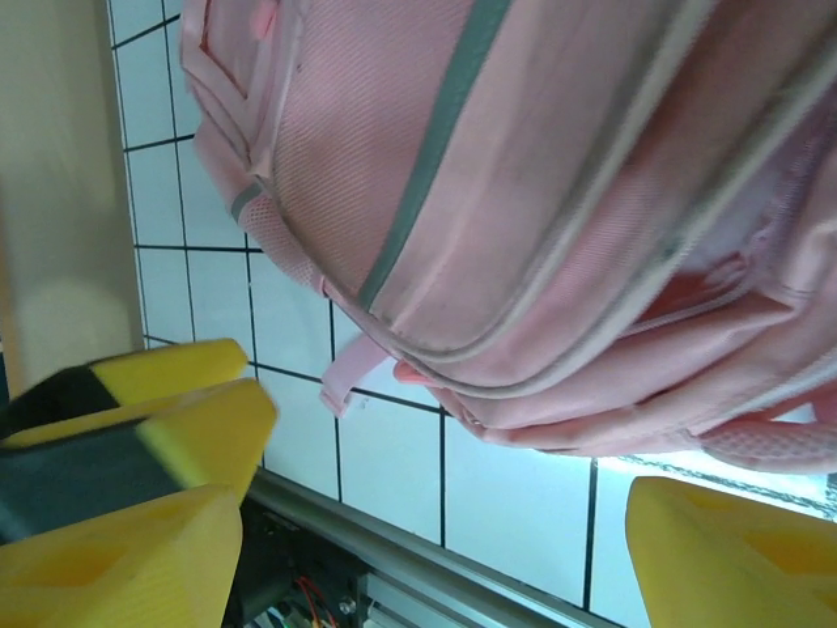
distance gripper fingertips→the metal rail?
1: 477 mm
2: 325 mm
3: 222 mm
4: 151 mm
Answer:
2: 325 mm
The loose strap: nearer than 100 mm to the end effector's fingertips?
1: No
2: Yes
Answer:
1: No
How far vertically does the bag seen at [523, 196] sit from the gripper's forward line, in the gripper's own frame?
1: 36 mm down
2: 36 mm up
Answer:
2: 36 mm up
Compute the lateral displacement of the bag from the center of the fingertips.
1: 29 mm left
2: 29 mm right
Answer:
2: 29 mm right
How much does the wrist need to advance for the fingertips to be even with the bag?
1: 86 mm
2: 162 mm
Answer:
1: 86 mm
